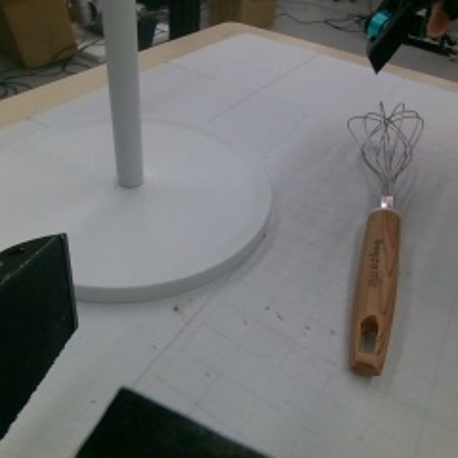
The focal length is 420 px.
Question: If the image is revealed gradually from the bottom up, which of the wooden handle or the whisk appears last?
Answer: The whisk

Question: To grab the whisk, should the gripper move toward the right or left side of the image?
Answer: Right

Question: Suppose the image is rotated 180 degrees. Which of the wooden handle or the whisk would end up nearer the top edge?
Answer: The wooden handle

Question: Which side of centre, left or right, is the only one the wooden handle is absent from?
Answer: Left

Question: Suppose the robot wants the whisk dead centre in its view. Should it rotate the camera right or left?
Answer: Right

